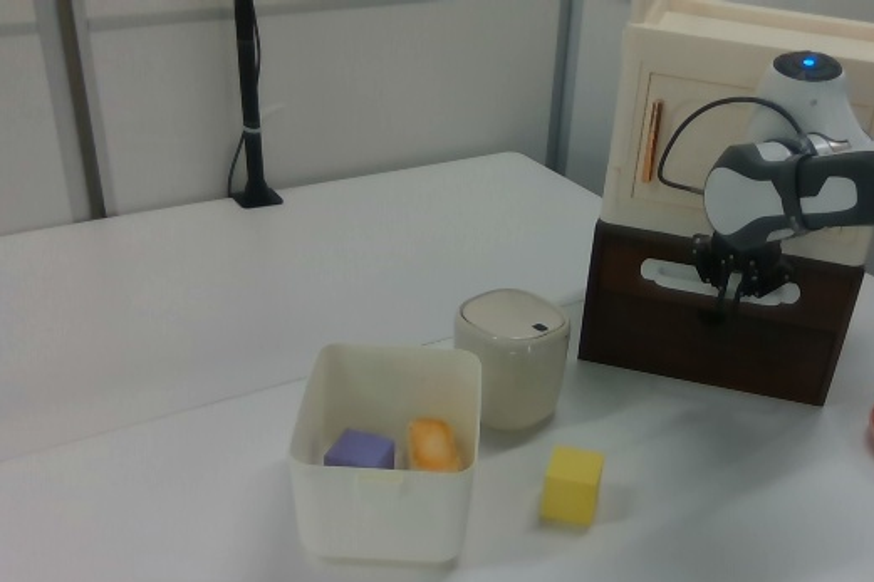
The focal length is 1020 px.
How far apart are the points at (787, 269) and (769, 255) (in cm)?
3.2
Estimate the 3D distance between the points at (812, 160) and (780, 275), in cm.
34.6
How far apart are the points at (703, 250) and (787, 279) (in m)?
0.10
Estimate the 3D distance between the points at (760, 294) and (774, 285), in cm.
2.2
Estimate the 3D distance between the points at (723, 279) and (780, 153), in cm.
29.5
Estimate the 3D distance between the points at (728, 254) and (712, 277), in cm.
5.3
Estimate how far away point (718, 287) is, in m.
1.27
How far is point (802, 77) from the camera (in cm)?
99.7
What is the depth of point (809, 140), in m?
0.99
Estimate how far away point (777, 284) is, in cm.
123.2
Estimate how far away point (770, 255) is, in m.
1.20
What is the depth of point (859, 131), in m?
1.00
